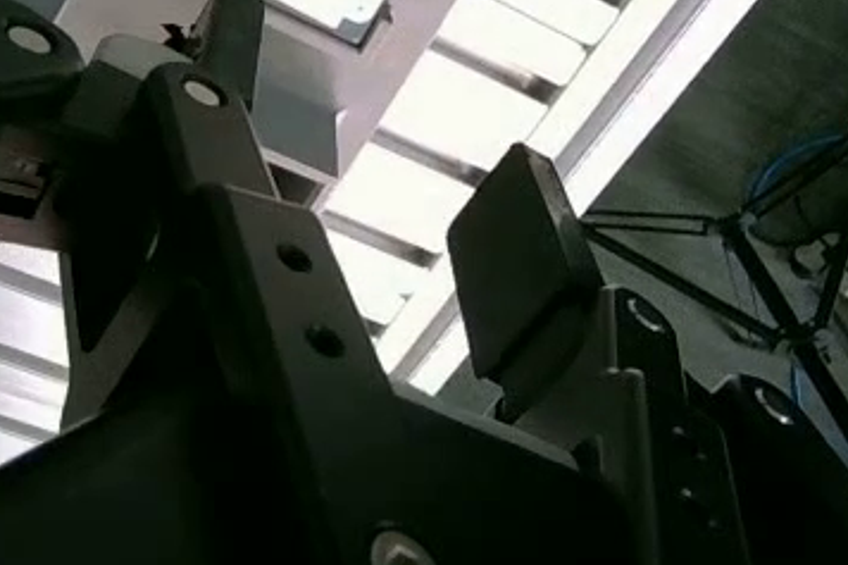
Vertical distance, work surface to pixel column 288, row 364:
22.7cm
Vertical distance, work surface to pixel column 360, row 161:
0.0cm
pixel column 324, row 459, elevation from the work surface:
23.6cm
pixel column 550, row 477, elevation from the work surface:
22.5cm
